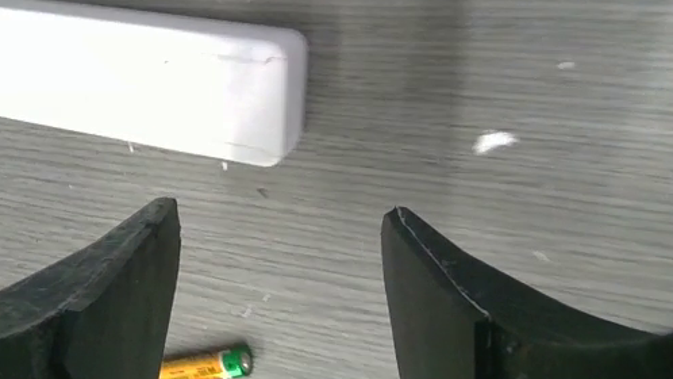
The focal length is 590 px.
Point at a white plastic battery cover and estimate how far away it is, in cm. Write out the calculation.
Location: (166, 81)
Edges: (80, 132), (96, 7)
Apparent size = sqrt((96 - 80)^2 + (132 - 7)^2) = 126 px
Real size ≈ 3.7 cm
Depth = focal length * real size / apparent size = 590 * 3.7 / 126 = 17.3 cm
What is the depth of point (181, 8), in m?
0.18
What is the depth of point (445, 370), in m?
0.09
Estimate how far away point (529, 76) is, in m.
0.15
